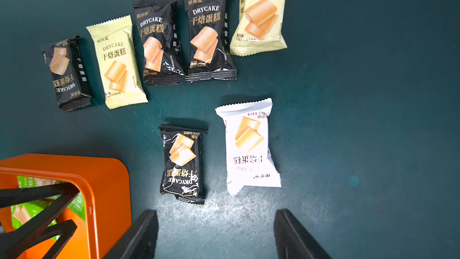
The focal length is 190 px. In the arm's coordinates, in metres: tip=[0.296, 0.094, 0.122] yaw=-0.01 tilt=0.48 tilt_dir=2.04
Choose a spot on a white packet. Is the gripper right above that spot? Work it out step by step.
White packet: pixel (251, 146)
Spot straight below the gripper: (231, 166)
Error right in the picture ≈ 0.020 m
Error up in the picture ≈ 0.021 m
Picture right, in the arm's axes = (cos(yaw), sin(yaw)) = (cos(-0.01), sin(-0.01)) = (1.000, -0.010)
Picture up, in the arm's axes = (-sin(yaw), cos(yaw)) = (0.010, 1.000)
Move = error right × picture right + error up × picture up = 0.020 × (1.000, -0.010) + 0.021 × (0.010, 1.000) = (0.020, 0.021) m
New position = tip + move = (0.296, 0.094) + (0.020, 0.021) = (0.316, 0.115) m
Distance to move = √(0.020² + 0.021²) = 0.029 m
Lined up (within 0.02 m)? 0.029 ≥ 0.02, so no
